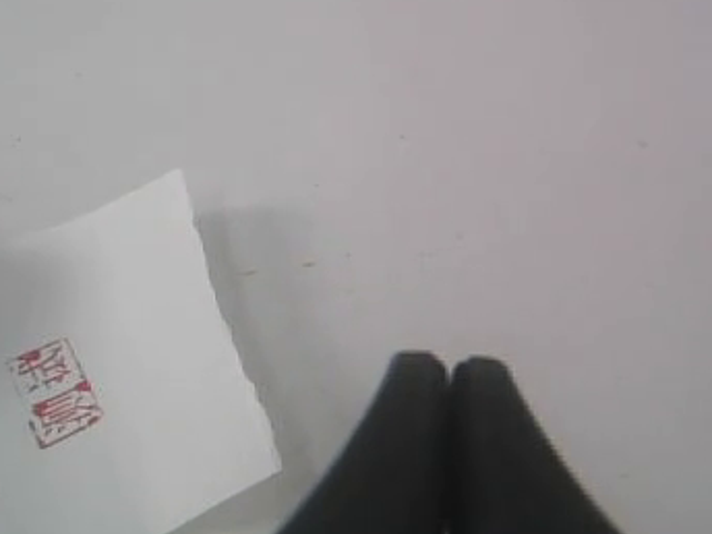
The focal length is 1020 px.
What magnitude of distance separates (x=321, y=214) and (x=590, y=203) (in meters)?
0.107

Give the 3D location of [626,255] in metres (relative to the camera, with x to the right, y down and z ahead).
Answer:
(0.101, -0.004, 0.377)

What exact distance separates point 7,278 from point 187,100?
0.121 metres

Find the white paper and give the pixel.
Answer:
[79,410]

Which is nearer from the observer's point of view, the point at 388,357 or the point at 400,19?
the point at 388,357

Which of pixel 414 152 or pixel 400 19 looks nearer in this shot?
pixel 414 152

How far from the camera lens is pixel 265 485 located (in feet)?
1.041

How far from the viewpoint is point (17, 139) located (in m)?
0.449

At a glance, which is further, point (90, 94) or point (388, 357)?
point (90, 94)

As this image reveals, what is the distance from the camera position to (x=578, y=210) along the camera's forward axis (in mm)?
398

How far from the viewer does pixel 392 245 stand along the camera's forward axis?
1.279 feet

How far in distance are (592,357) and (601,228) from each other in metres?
0.066

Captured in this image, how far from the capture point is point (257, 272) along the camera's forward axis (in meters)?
0.383

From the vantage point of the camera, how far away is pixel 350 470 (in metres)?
0.090

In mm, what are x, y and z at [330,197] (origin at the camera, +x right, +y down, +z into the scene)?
(-10, -28, 412)

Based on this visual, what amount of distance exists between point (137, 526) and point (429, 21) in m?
0.298

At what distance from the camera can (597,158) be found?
42.1cm

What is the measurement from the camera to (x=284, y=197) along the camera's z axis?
41.3 centimetres
